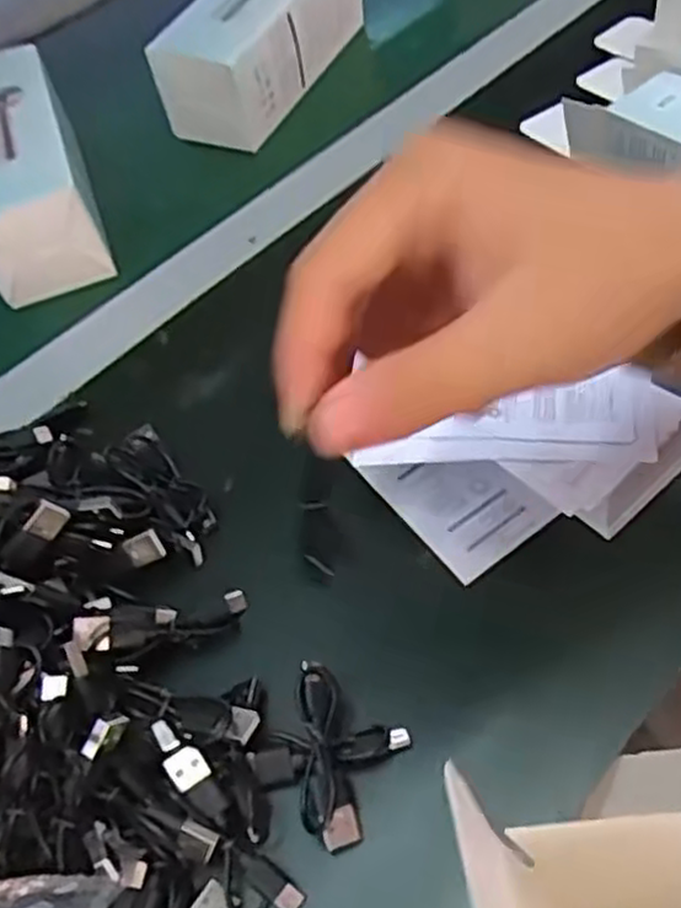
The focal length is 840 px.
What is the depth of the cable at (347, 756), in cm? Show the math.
Edge pixels: (327, 669), (332, 855)
Physical span: about 6.6 cm
Span in pixels = sqrt((332 - 327)^2 + (855 - 669)^2) = 186 px
Distance = focal length * physical span / span in pixels = 840 * 6.6 / 186 = 29.8 cm
